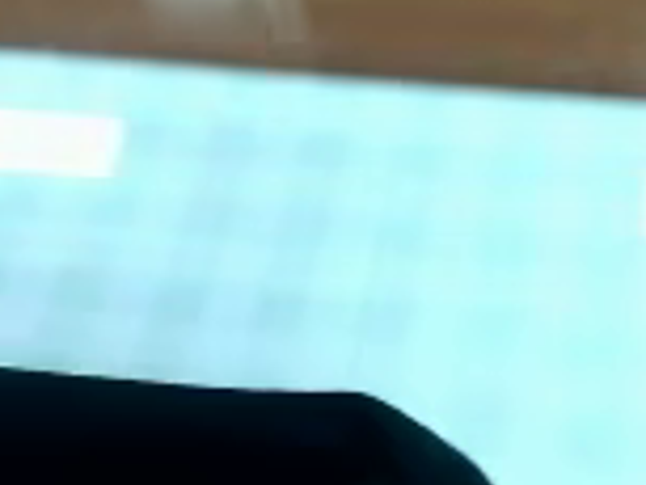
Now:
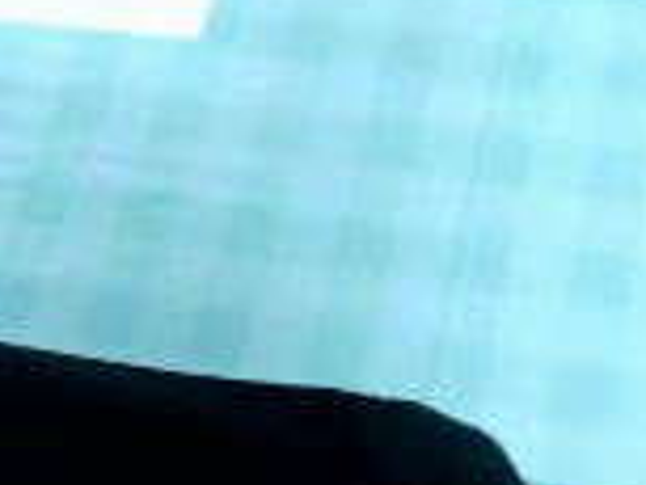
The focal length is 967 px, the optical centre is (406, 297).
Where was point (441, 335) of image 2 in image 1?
[348, 388]
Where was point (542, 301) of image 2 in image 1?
[437, 355]
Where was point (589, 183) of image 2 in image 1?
[473, 256]
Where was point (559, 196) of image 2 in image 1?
[448, 267]
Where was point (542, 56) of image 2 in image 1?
[429, 154]
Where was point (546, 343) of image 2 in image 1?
[442, 391]
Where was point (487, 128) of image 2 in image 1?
[384, 213]
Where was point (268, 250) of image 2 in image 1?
[188, 321]
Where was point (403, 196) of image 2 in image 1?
[311, 270]
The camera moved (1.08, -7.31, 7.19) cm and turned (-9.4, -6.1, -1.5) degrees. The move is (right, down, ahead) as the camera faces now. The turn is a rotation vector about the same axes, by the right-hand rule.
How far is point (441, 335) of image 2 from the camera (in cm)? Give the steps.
Same point in image 1: (348, 388)
Lens distortion: small
Without the rotation = (348, 388) rotated by (9.4, 6.1, 1.5) degrees = (451, 229)
Disparity in y = 229 − 335 = -106 px
Pixels from centre = 229 − 297 = -68 px
Depth = (focal length × move down − pixels from centre × move ahead) ÷ disparity = (967 × (-7.31) − (-68) × 7.19) ÷ (-106) = (-7068.77 − (-488.92)) ÷ (-106) = -6579.85 ÷ (-106) = 62.1 cm
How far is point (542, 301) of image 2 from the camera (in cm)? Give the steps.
Same point in image 1: (437, 355)
Lens distortion: small
Without the rotation = (437, 355) rotated by (9.4, 6.1, 1.5) degrees = (542, 198)
Disparity in y = 198 − 301 = -103 px
Pixels from centre = 198 − 297 = -99 px
Depth = (focal length × move down − pixels from centre × move ahead) ÷ disparity = (967 × (-7.31) − (-99) × 7.19) ÷ (-103) = (-7068.77 − (-711.81)) ÷ (-103) = -6356.96 ÷ (-103) = 61.7 cm
